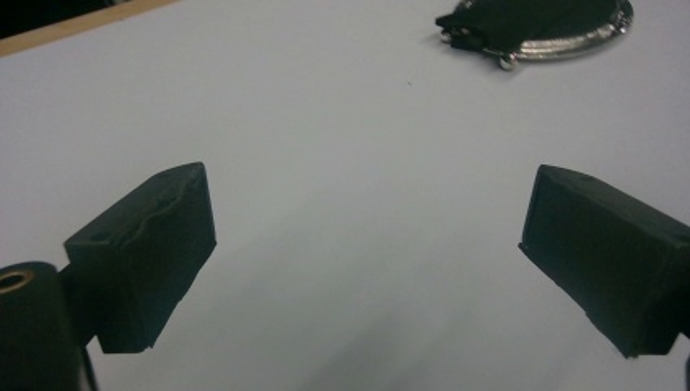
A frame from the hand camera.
Depth-wise, of the spot at (62,64) and the spot at (409,140), the nearer is the spot at (409,140).
The distance between the lens and the spot at (524,297) is 0.152 metres.
The direct distance between the spot at (498,238) and the dish near (562,31) works out to 0.206 metres.
Of the dish near (562,31) and the spot at (607,284), the more distant from the viewpoint is the dish near (562,31).
The spot at (329,222) appears at a camera distance of 0.183 metres.
